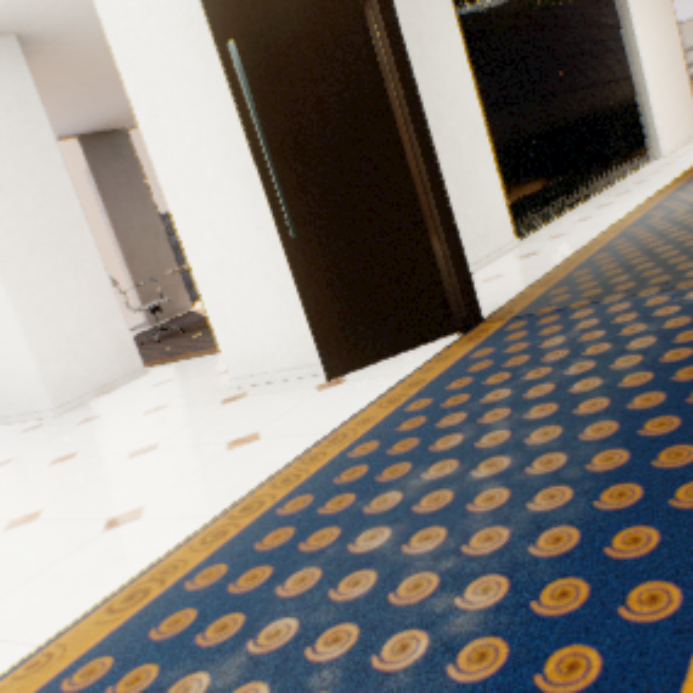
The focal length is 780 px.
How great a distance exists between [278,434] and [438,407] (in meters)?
0.82

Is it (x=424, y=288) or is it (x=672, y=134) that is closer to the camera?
(x=424, y=288)

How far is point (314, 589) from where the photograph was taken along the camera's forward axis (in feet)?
6.44

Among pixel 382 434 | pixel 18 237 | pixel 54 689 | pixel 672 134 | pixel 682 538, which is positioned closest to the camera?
pixel 682 538

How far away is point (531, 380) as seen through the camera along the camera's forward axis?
312 centimetres

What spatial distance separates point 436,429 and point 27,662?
1.57 m

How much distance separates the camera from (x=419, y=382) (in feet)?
11.9

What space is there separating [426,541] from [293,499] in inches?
28.8

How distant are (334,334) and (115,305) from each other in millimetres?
3279

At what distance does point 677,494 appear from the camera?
73.4 inches

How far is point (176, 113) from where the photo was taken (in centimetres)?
454

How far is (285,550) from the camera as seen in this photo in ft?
7.40

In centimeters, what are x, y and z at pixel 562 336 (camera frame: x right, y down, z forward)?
(100, -4, 363)

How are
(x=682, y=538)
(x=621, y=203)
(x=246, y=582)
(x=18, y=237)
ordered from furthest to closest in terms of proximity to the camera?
(x=621, y=203) → (x=18, y=237) → (x=246, y=582) → (x=682, y=538)

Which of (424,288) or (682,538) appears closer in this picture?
(682,538)

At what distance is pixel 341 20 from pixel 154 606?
10.3ft

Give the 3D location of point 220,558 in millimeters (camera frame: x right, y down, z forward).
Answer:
(-389, 655, 2354)

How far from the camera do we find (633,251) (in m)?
5.16

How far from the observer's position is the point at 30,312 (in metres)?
6.19

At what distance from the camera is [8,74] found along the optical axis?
20.9 ft

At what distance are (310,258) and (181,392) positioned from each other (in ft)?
5.91

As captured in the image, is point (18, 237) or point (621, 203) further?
point (621, 203)

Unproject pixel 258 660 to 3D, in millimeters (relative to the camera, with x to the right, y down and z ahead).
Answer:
(-198, 710, 1718)
